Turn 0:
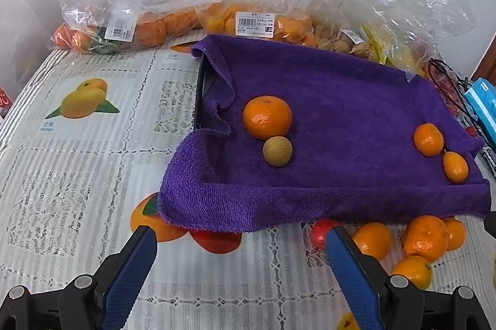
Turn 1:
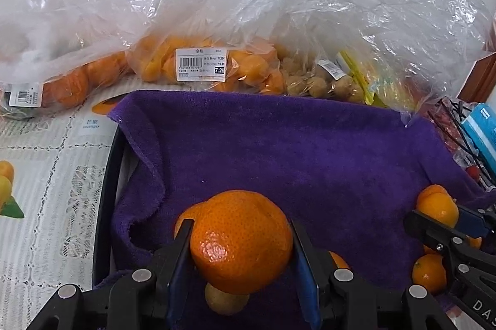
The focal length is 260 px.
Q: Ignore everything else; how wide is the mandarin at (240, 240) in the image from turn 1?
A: 1.6 in
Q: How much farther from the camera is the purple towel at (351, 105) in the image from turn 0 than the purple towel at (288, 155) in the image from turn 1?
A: 2.5 in
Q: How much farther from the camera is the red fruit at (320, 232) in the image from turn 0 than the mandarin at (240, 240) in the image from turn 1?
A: 3.3 in
